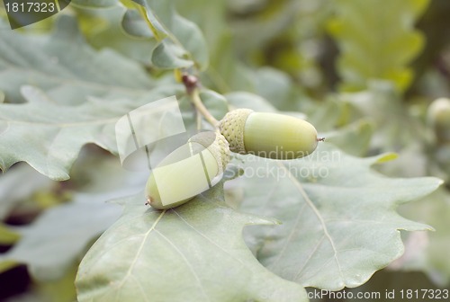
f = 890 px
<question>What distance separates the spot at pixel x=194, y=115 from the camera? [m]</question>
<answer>0.307</answer>
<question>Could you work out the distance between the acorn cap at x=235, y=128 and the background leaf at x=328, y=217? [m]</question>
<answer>0.042</answer>
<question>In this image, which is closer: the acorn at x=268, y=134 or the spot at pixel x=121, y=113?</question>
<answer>acorn at x=268, y=134</answer>
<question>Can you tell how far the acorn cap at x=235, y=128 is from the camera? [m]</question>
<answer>0.271</answer>
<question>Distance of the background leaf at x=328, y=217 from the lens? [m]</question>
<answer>0.282</answer>
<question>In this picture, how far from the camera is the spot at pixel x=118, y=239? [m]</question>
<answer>0.246</answer>
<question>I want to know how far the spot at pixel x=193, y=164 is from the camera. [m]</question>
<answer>0.259</answer>
